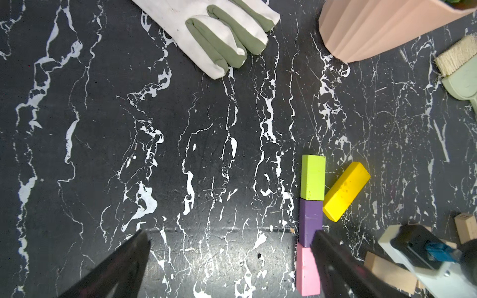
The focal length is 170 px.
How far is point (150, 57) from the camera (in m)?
0.222
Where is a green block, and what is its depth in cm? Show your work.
Position in the image: (313, 163)
Edge pixels: (312, 199), (314, 155)
Apparent span = √((314 - 312)² + (199 - 155)²) = 44 px
Actual span ≈ 6.0 cm
Depth = focal length · actual span / apparent span = 170 · 6.0 / 44 = 23.2 cm
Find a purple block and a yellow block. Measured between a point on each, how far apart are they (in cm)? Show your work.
Purple block: pixel (310, 214), depth ≈ 23.7 cm
Yellow block: pixel (340, 196), depth ≈ 24.8 cm
Difference across the image ≈ 5.4 cm
Depth difference = 24.8 - 23.7 = 1.1 cm
Straight-line distance = √(difference across the image² + depth difference²) = √(5.4² + 1.1²) = 5.5 cm
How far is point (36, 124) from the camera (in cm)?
19.3
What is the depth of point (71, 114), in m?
0.200
